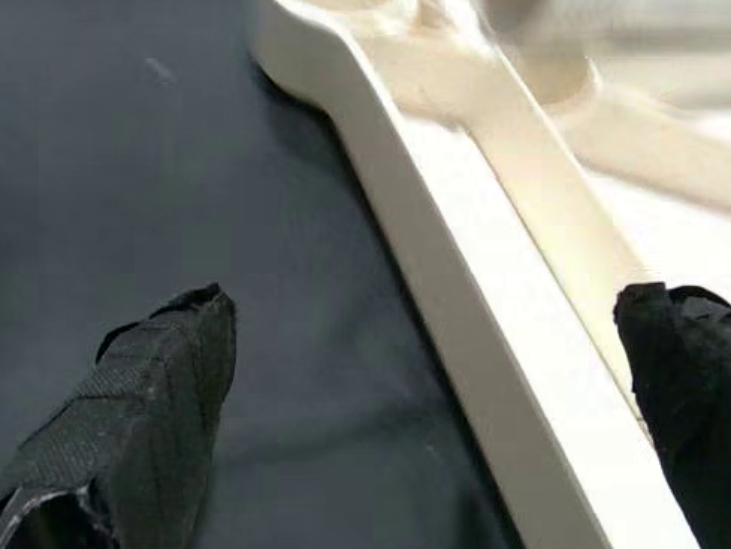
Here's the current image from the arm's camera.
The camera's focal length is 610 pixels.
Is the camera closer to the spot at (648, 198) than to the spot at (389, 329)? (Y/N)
N
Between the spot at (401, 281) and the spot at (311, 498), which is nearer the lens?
The spot at (311, 498)
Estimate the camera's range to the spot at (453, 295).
Around 14.9 centimeters
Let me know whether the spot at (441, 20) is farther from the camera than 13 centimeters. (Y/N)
Y
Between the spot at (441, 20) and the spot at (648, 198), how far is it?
Around 10.0 centimeters
